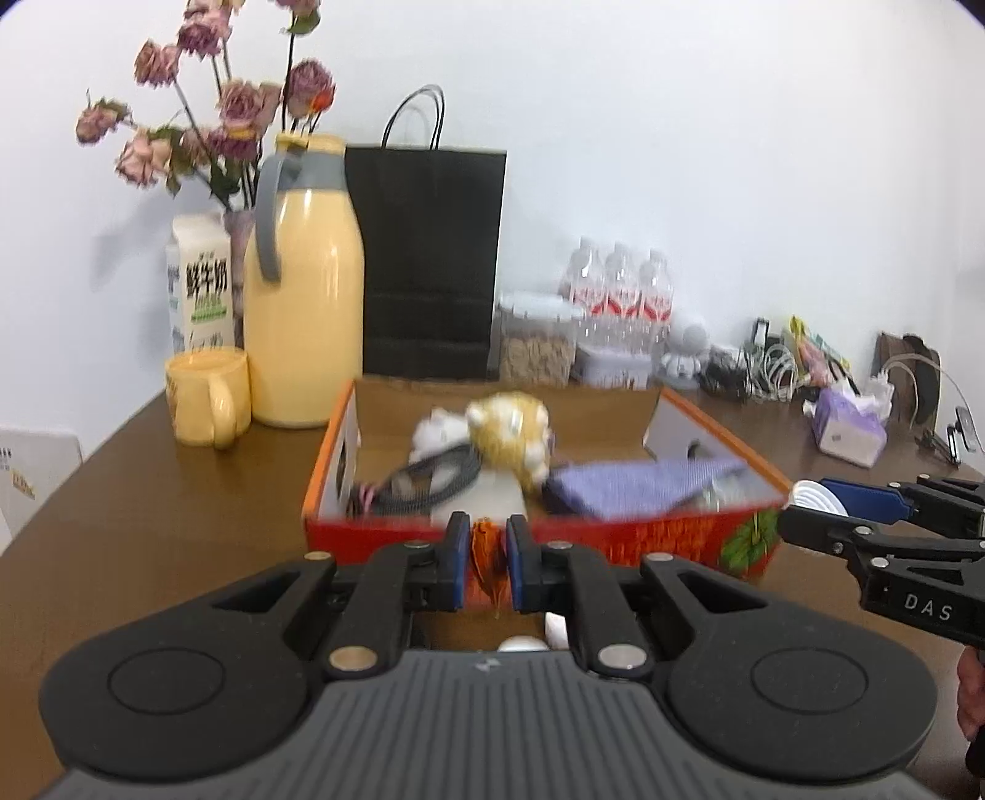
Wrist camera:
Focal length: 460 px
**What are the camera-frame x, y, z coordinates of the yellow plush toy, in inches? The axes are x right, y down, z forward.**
(0.5, 0.4, 12.4)

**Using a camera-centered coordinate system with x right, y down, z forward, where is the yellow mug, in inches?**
(-10.6, -1.1, 15.0)

